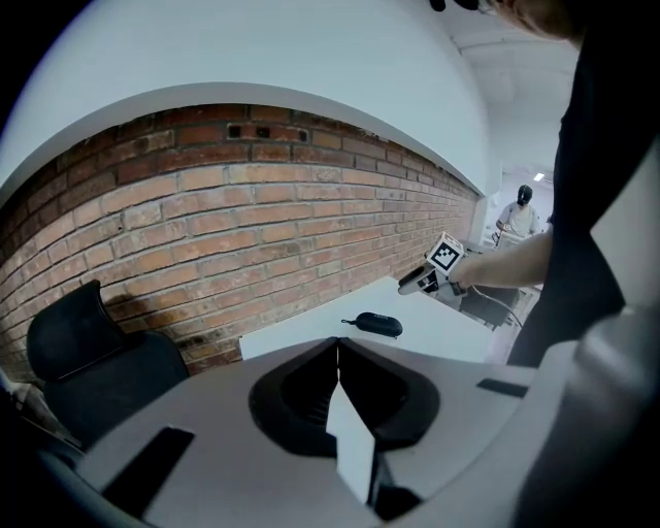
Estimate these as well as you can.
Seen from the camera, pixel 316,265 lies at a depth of 58.5 centimeters.
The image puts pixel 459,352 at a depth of 40.5 centimeters.
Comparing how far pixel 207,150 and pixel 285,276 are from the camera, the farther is pixel 285,276.
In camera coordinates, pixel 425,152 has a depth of 58.9 centimeters.
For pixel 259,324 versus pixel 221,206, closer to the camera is pixel 221,206.
